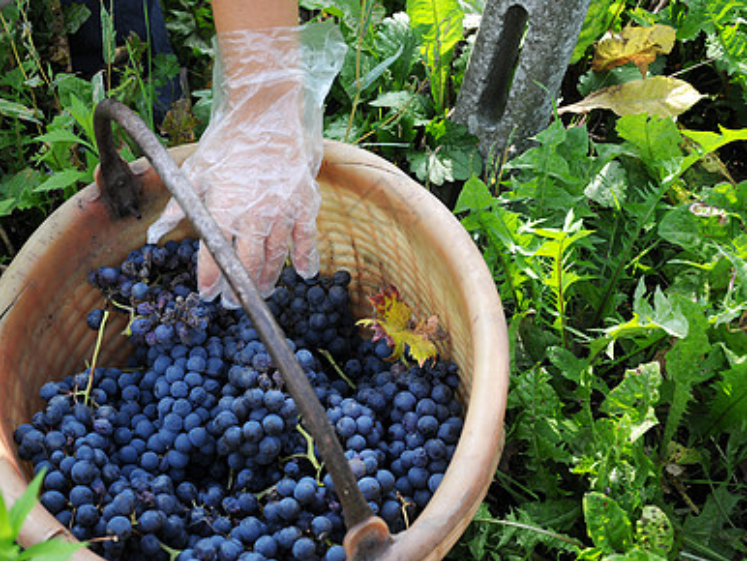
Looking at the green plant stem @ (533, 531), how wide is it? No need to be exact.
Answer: 3 millimetres
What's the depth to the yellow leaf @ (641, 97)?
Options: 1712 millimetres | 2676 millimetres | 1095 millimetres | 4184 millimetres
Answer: 1095 millimetres
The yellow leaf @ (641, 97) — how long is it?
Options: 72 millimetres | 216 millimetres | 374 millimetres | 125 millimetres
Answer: 125 millimetres
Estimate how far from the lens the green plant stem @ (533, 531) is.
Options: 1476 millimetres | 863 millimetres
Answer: 863 millimetres
